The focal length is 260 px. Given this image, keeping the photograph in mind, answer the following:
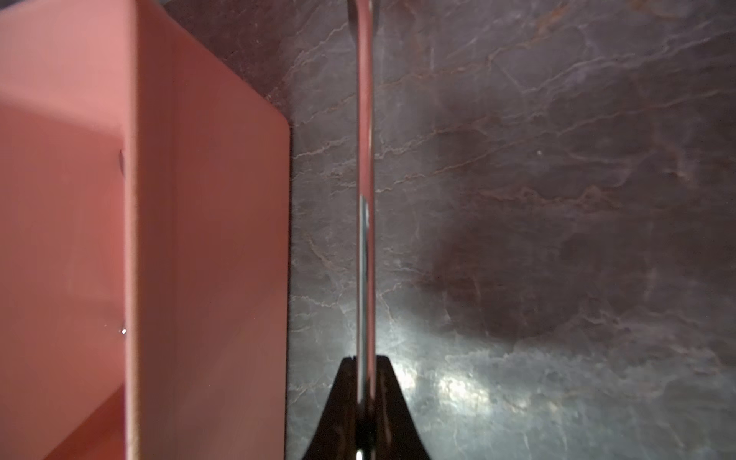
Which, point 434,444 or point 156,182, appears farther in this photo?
point 434,444

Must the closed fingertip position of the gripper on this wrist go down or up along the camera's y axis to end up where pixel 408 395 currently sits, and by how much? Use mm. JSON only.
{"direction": "down", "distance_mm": 31}

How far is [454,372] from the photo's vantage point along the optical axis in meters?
0.126

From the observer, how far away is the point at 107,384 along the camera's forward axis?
184 mm

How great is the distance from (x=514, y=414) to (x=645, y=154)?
0.116 meters

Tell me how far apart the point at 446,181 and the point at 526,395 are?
0.097 metres

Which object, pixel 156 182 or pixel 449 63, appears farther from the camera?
pixel 449 63

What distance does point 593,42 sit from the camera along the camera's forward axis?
106mm

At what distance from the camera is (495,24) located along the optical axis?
11.7 cm

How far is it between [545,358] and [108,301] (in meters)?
0.270

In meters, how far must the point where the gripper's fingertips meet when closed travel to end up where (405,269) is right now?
0.053

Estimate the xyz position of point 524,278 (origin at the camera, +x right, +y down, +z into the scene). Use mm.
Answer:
(72, 22, 115)

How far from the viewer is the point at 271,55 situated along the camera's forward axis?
15.6cm

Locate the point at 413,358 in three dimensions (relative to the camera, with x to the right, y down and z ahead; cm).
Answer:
(2.6, 6.3, 13.3)

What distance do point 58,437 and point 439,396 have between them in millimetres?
235

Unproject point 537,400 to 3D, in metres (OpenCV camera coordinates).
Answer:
(0.078, 0.073, 0.115)

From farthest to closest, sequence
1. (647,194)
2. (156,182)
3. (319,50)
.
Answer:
(319,50) > (647,194) > (156,182)

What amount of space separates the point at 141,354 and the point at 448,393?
12.5cm

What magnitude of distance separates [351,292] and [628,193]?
0.423ft

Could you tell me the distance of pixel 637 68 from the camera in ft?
0.334

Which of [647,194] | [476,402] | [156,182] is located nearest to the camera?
[156,182]

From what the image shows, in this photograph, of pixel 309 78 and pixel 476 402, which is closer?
pixel 476 402

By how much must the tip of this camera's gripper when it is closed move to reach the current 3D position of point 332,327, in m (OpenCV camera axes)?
(-0.019, 0.003, 0.053)

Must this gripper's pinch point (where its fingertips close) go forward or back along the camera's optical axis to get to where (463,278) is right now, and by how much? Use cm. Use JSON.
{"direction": "forward", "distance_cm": 2.8}

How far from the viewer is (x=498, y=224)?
0.387ft

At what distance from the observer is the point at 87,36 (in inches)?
3.61

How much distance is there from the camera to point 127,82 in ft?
0.230
